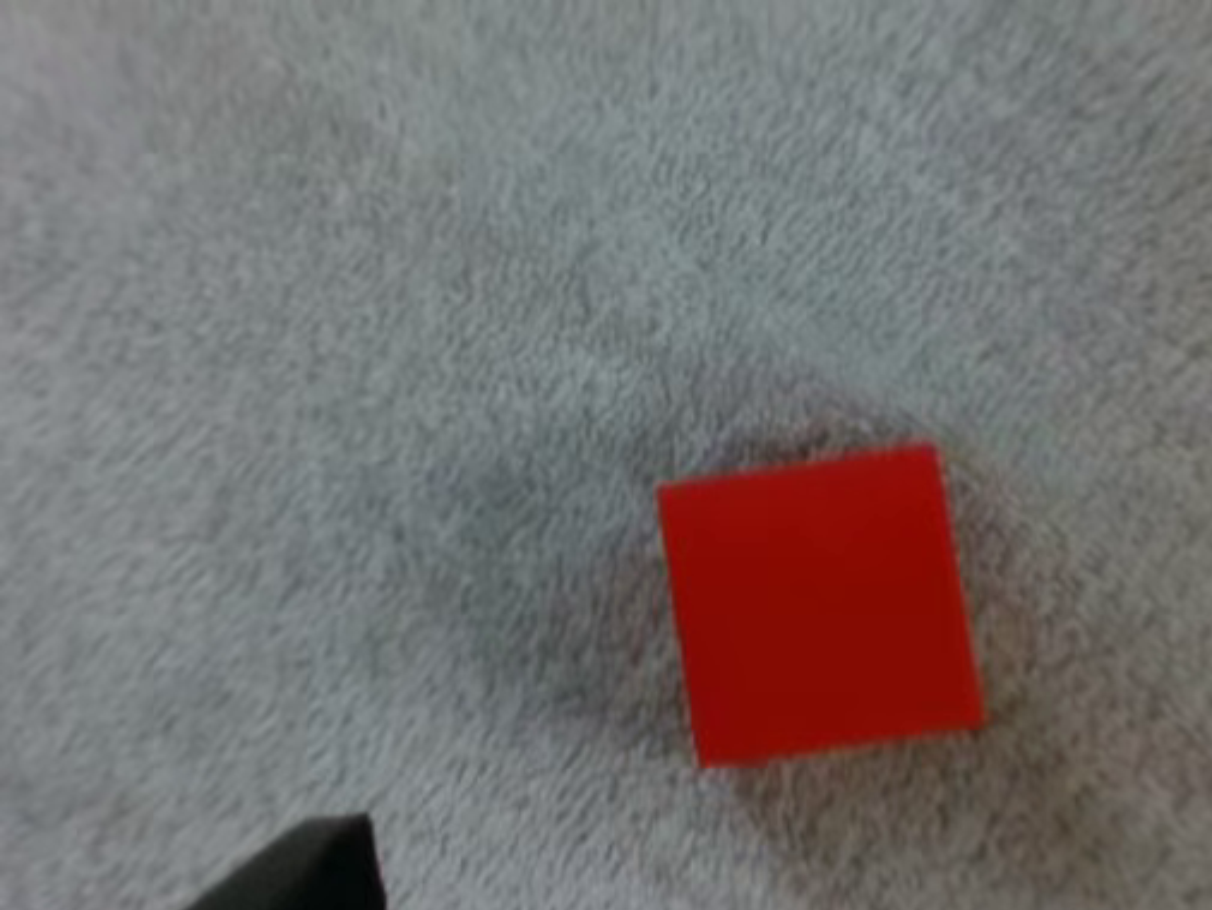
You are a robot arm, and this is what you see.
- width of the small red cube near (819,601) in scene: 3.9 centimeters
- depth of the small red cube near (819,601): 19.9 centimeters
